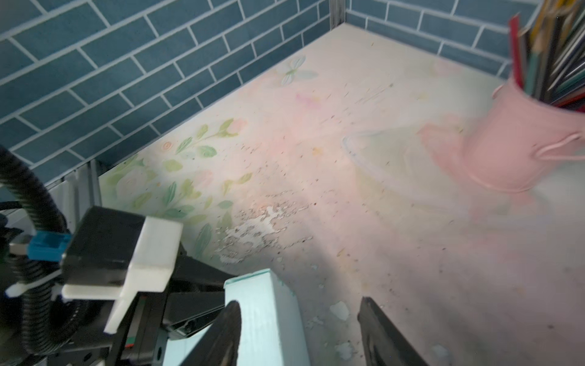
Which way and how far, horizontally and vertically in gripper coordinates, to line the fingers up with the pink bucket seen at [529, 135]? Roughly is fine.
24 centimeters right, 4 centimeters up
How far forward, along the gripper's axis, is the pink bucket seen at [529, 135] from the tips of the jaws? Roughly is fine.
15 centimeters
